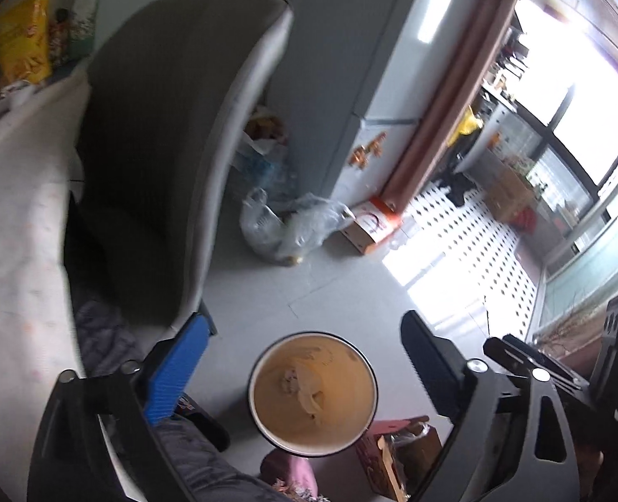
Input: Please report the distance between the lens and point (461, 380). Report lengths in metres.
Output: 0.06
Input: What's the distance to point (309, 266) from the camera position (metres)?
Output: 1.04
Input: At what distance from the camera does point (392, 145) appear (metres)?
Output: 0.96
